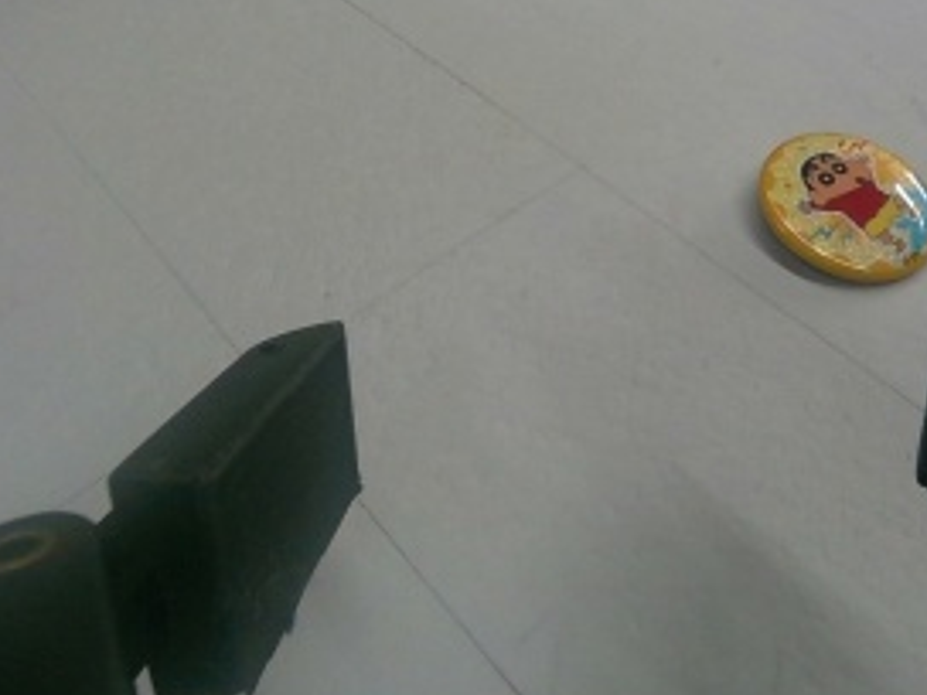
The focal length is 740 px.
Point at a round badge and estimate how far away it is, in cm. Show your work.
Location: (850, 212)
Edge pixels: (783, 143), (911, 270)
Size in pixels = √((911 - 783)² + (270 - 143)²) = 180 px
Real size ≈ 4.3 cm
Depth = focal length · real size / size in pixels = 740 · 4.3 / 180 = 17.7 cm
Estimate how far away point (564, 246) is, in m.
0.176
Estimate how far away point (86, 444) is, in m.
0.144
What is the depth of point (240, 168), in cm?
19.0
